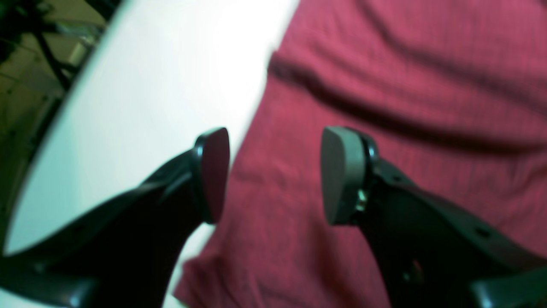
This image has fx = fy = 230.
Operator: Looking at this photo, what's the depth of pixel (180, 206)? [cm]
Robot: approx. 8.0 cm
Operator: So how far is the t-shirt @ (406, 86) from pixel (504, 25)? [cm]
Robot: approx. 8.3 cm
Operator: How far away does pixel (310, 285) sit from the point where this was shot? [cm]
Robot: approx. 15.6 cm
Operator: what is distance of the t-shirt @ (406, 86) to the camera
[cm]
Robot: approx. 17.6 cm
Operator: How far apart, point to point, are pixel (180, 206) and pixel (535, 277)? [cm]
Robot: approx. 9.0 cm
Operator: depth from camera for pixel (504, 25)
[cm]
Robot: approx. 16.8 cm
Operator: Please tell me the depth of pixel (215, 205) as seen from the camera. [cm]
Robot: approx. 9.5 cm
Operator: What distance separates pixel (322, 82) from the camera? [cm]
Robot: approx. 19.6 cm
